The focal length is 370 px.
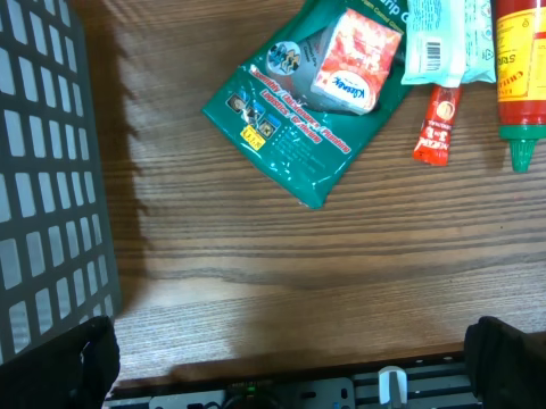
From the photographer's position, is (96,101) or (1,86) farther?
(96,101)

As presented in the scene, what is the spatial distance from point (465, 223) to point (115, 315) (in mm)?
347

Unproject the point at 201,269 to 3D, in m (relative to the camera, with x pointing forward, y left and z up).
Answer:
(0.374, 0.070, -0.065)

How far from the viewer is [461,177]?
34.9cm

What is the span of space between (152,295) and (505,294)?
0.36 meters

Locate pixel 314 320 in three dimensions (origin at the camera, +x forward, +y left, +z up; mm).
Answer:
(373, -43, -119)

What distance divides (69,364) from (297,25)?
315 millimetres

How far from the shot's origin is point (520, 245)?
352mm

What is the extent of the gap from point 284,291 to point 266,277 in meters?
0.02

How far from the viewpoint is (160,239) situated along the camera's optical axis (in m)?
0.37

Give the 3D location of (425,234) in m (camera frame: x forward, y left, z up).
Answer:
(0.357, -0.152, -0.030)

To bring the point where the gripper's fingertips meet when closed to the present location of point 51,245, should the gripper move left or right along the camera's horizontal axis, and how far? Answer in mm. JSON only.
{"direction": "left", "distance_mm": 149}

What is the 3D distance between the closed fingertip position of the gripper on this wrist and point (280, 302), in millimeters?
285

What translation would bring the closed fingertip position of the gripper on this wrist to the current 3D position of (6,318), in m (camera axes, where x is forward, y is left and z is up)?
(0.105, 0.144, -0.026)

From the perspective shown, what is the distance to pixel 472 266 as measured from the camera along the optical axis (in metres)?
0.36

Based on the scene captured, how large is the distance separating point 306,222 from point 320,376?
0.15 m

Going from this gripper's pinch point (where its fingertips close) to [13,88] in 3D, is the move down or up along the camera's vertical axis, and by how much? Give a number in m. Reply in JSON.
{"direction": "up", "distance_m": 0.103}

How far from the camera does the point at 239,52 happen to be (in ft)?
1.15

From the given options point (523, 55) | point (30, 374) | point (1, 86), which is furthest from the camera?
point (523, 55)

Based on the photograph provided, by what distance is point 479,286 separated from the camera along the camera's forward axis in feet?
1.18

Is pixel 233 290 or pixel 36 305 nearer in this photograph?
pixel 36 305

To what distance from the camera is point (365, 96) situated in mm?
308

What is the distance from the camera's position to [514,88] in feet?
0.99

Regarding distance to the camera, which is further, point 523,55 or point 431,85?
point 431,85

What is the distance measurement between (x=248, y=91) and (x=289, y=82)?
37 millimetres

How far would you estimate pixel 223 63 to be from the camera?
352mm

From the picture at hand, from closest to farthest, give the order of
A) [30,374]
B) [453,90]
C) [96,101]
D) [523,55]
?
[30,374], [523,55], [453,90], [96,101]
